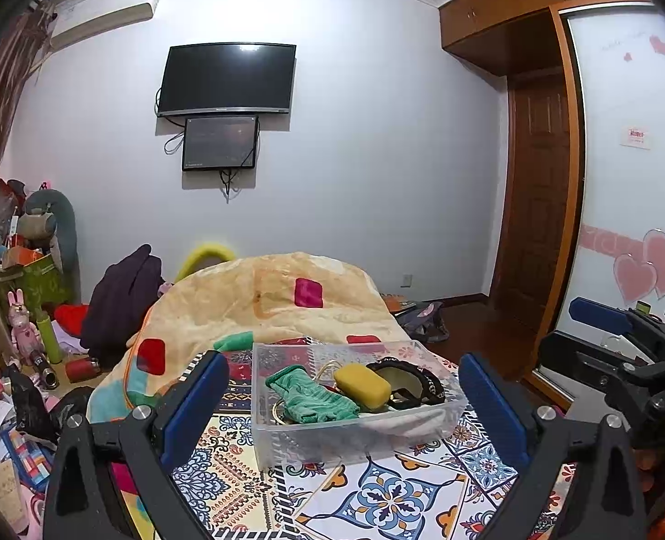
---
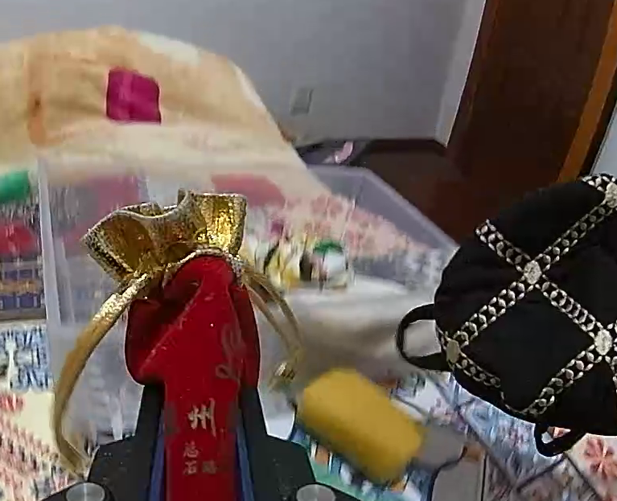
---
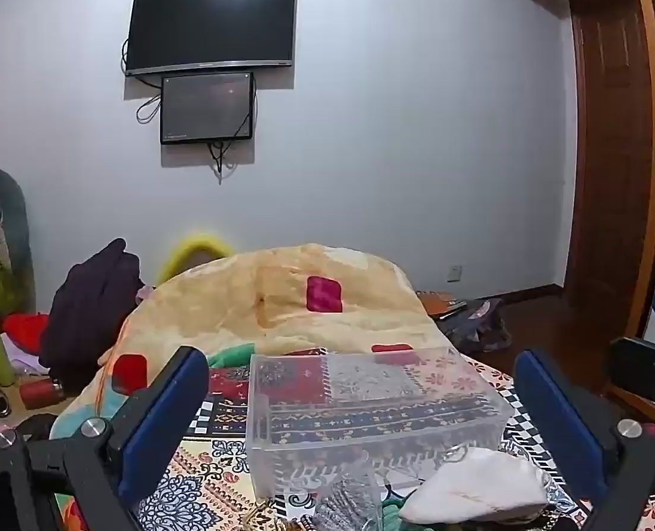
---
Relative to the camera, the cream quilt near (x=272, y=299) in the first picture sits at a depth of 75.0 centimetres.
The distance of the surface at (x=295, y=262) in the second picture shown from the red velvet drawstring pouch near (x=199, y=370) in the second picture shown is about 18.4 centimetres.
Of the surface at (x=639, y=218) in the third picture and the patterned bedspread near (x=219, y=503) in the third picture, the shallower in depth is the patterned bedspread near (x=219, y=503) in the third picture.
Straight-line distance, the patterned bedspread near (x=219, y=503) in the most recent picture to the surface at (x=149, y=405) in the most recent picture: 27.7 centimetres.
